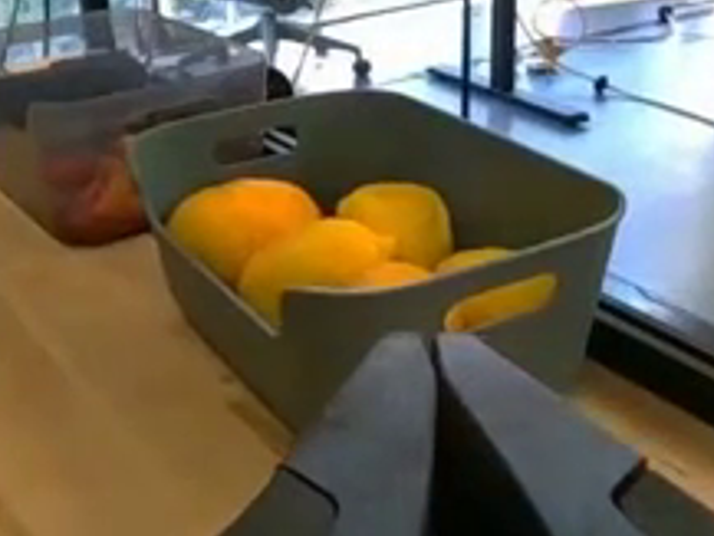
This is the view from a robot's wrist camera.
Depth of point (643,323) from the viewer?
approx. 17.1 in
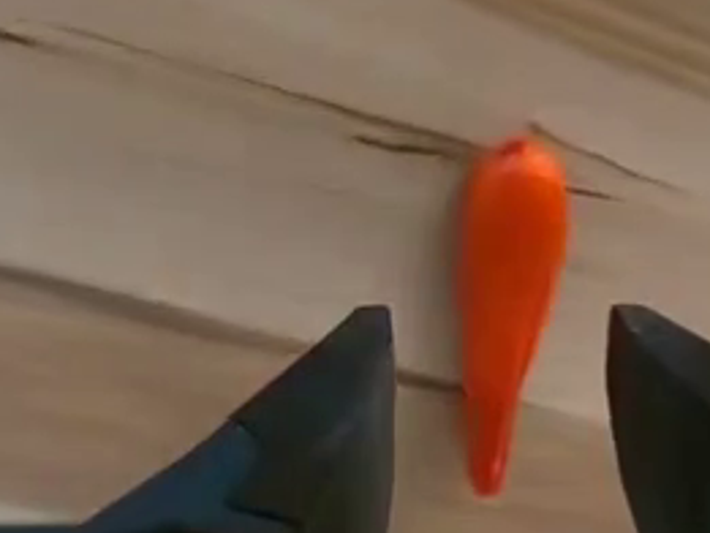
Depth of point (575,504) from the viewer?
approx. 6.0 in
